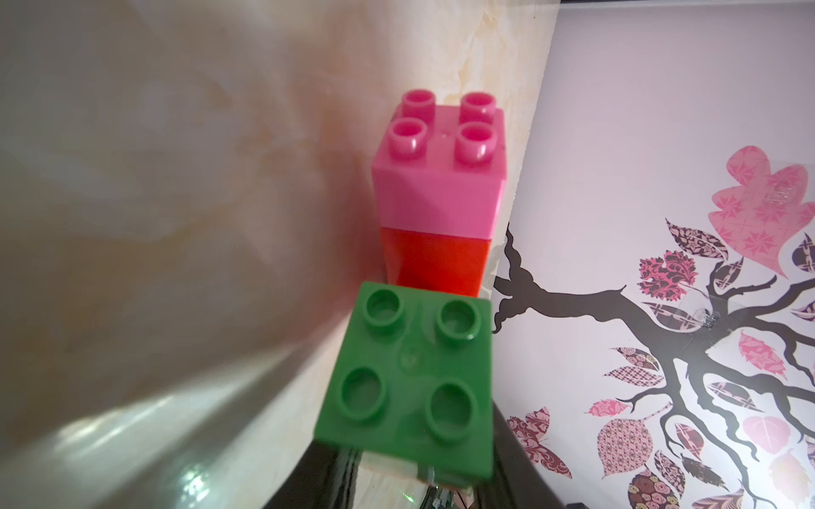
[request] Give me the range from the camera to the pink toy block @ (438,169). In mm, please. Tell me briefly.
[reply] Looks like 66 mm.
